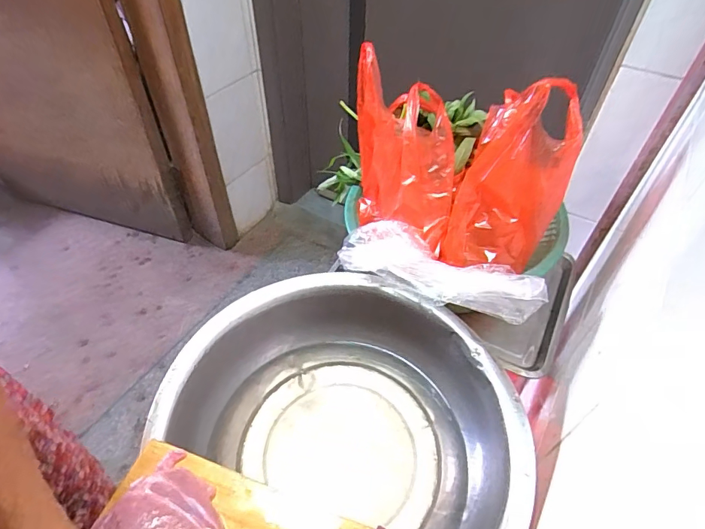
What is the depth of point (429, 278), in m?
0.591
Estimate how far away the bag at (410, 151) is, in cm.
66.3
